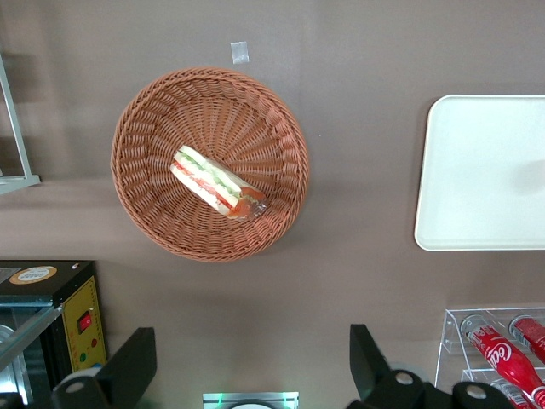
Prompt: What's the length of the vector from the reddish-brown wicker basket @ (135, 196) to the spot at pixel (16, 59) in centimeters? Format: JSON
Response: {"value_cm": 27.0}

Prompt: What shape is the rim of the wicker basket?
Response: Round

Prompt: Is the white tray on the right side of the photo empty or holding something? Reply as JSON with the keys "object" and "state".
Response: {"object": "white tray", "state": "empty"}

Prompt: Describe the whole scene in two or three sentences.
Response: A grey-brown surface is seen from above, with a sandwich lying in a wicker basket and a white tray off to the right. A clear container of red bottles is at the lower right, and a black and yellow machine with a red switch is at the lower left. Two black gripper fingers reach in from the bottom edge.

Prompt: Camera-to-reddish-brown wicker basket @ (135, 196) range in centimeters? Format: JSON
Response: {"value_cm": 51.8}

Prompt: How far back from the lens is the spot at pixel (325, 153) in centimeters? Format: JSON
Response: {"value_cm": 54.6}

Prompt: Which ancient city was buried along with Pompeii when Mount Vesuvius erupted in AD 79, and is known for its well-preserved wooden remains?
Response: Herculaneum

